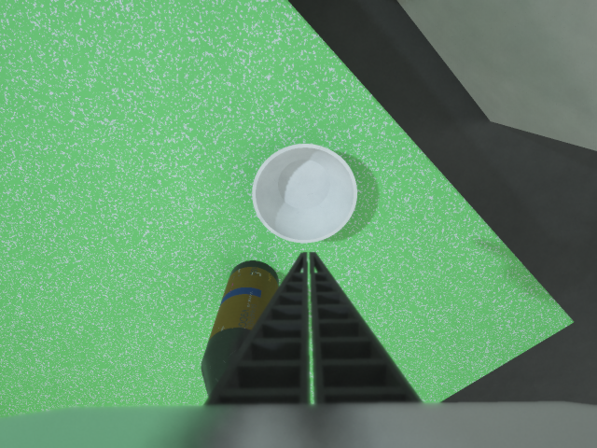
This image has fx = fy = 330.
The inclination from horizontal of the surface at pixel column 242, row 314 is 90°.
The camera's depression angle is 65°.
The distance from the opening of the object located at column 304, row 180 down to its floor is 37 millimeters.
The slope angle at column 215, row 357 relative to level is 64°.
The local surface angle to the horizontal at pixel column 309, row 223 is 56°.
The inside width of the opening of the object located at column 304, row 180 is 100 millimeters.
